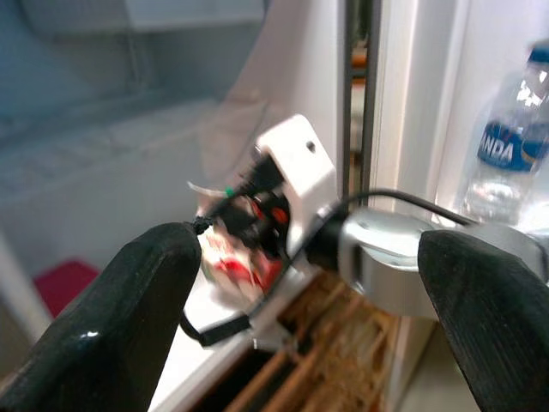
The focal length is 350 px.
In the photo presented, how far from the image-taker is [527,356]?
5.9 cm

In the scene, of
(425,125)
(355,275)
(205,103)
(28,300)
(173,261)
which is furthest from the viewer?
(205,103)

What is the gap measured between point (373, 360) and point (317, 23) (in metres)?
0.616

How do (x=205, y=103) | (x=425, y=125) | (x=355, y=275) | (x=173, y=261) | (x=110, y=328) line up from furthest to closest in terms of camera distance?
1. (x=205, y=103)
2. (x=425, y=125)
3. (x=355, y=275)
4. (x=173, y=261)
5. (x=110, y=328)

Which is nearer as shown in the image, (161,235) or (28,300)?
(161,235)

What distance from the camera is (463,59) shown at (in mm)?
355

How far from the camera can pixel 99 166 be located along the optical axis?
39.2 centimetres

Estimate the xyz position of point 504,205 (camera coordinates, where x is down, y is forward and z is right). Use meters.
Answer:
(-0.001, 0.370, 0.244)

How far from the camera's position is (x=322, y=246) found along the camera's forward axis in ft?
0.843

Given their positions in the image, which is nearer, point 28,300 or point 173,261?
point 173,261

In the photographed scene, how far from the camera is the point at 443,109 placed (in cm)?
33.7

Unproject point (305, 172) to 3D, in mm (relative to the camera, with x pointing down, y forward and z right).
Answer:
(-24, 254, 21)

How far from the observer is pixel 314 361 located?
15.43 inches

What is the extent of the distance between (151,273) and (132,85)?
57.5cm

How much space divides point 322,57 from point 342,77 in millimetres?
33

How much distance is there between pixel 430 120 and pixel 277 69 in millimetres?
195

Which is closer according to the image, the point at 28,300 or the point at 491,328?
the point at 491,328

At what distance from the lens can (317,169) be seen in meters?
0.263

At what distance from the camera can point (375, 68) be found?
0.364 meters

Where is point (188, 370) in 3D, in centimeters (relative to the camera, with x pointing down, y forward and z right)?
(15.6, 32.7, -8.5)

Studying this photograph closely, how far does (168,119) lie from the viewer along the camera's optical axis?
441 mm

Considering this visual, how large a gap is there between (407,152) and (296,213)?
190mm

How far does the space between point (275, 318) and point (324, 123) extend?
0.245m
